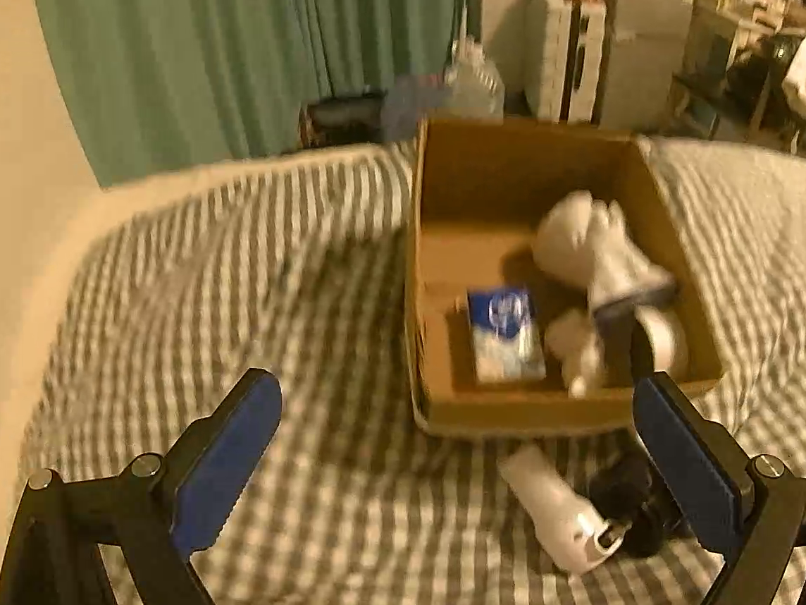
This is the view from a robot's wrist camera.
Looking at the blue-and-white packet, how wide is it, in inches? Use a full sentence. The breadth of the blue-and-white packet is about 2.0 inches.
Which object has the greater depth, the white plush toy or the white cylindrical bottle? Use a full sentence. For the white plush toy versus the white cylindrical bottle, the deeper object is the white plush toy.
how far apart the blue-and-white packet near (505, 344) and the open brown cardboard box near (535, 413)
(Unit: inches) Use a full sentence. The direct distance between the blue-and-white packet and the open brown cardboard box works out to 3.6 inches.
